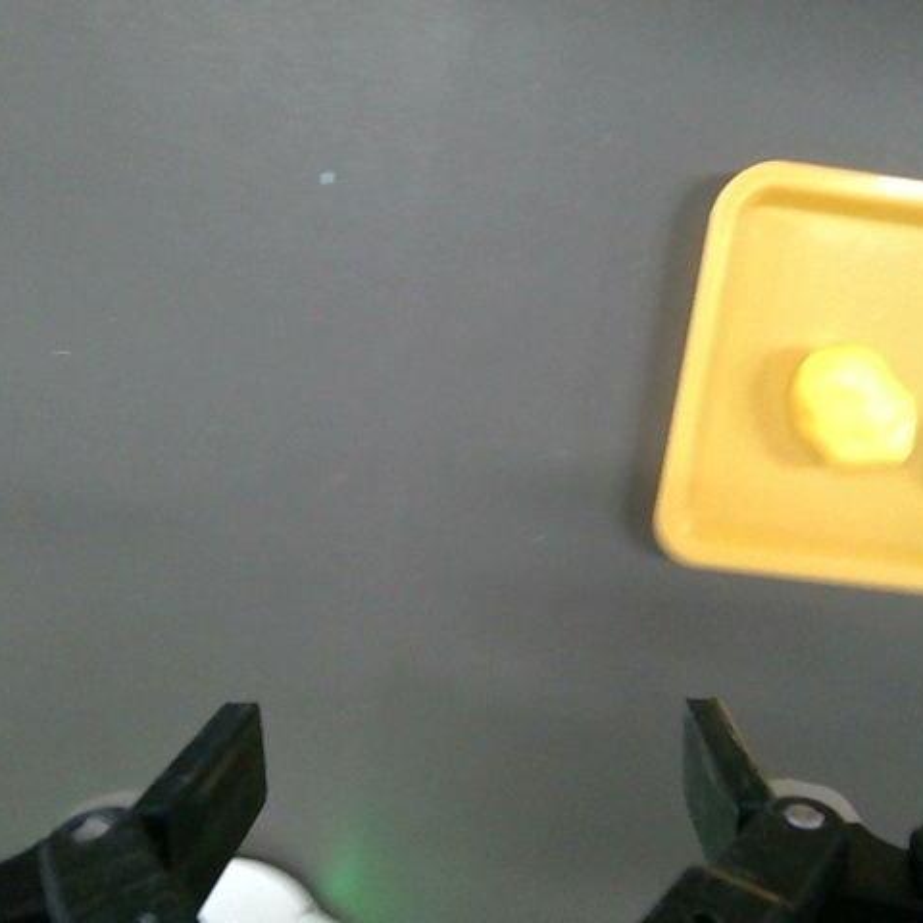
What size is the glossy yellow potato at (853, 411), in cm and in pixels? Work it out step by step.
Real size ≈ 7.7 cm
Endpoints: (853, 345), (853, 468)
Size in pixels = 468 - 345 = 123 px
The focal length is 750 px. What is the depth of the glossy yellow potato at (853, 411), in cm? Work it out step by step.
Depth = focal length * real size / size in pixels = 750 * 7.7 / 123 = 47.0 cm
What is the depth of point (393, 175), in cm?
46.9
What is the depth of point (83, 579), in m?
0.544
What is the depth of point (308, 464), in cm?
52.1
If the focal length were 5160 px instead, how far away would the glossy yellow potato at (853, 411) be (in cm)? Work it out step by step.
Depth = focal length * real size / size in pixels = 5160 * 7.7 / 123 = 323.0 cm
